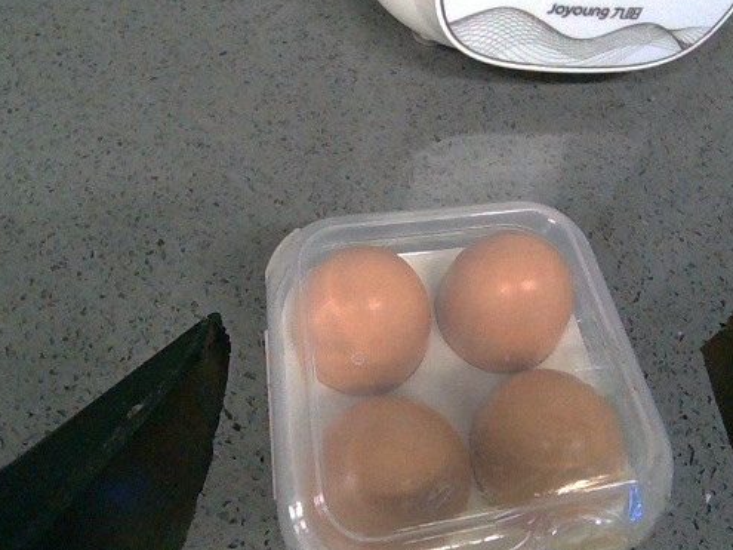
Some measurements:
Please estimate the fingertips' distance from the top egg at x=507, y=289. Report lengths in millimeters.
roughly 71 mm

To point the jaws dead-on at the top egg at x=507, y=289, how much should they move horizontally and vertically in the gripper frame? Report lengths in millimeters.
Right 18 mm; down 35 mm.

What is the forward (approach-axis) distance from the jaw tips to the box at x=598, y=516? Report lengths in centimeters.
About 0.9 cm.

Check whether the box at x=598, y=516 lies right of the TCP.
Yep.

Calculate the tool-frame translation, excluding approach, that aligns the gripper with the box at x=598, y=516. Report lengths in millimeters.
Right 36 mm; down 66 mm.

